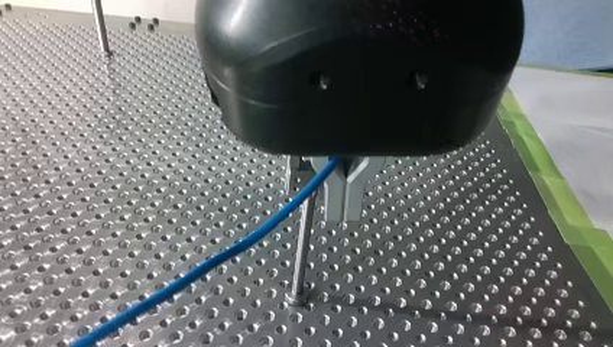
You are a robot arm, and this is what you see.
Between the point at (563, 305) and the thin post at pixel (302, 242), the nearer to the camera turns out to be the thin post at pixel (302, 242).
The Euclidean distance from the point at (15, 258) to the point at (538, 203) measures 47.8cm.
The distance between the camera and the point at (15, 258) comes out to 33.3cm.
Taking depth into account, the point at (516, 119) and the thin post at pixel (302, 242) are 44.4cm apart.
